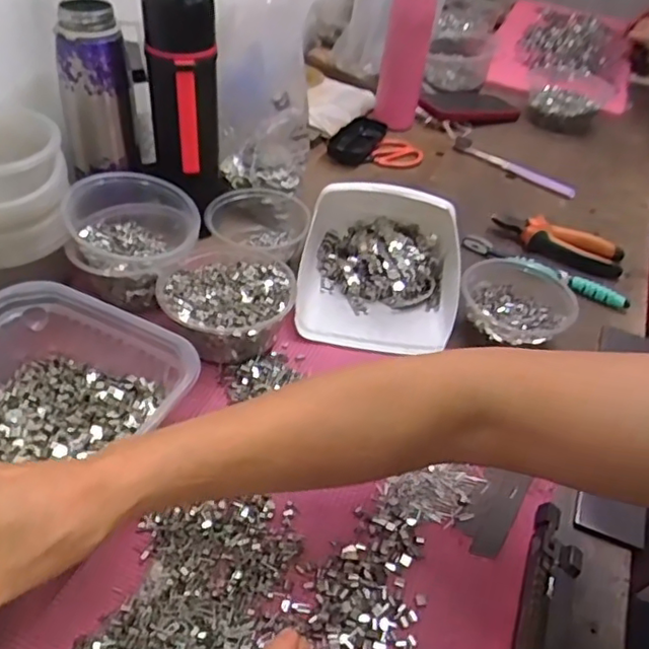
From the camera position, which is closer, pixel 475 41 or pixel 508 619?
pixel 508 619

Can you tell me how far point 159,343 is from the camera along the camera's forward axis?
0.460m

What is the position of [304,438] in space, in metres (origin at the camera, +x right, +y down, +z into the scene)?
(-0.011, 0.062, 0.343)

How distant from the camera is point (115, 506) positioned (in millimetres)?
302

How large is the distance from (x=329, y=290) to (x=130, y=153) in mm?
245

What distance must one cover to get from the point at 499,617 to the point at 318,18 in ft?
3.614

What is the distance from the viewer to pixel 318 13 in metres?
1.186

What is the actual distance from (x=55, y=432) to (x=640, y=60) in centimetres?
125.7

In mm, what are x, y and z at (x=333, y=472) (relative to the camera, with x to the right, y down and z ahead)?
(5, 84, 359)

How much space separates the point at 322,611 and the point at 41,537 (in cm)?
18.6

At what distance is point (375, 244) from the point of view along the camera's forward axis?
64.5cm

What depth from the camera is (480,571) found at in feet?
1.405

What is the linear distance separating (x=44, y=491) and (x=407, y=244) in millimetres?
450

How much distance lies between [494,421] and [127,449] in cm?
20.4

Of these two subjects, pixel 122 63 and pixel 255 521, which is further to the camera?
pixel 122 63

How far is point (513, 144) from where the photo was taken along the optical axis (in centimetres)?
93.9

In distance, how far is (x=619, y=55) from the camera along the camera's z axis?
122.2 centimetres

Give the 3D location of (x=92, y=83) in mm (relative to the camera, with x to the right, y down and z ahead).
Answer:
(-212, -221, 577)

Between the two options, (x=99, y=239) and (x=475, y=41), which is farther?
(x=475, y=41)

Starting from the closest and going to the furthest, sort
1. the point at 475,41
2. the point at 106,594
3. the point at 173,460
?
1. the point at 173,460
2. the point at 106,594
3. the point at 475,41

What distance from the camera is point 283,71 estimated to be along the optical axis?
0.676 meters

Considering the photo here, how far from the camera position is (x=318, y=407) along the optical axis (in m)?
0.352

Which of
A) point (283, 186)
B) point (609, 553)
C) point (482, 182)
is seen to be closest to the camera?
point (609, 553)
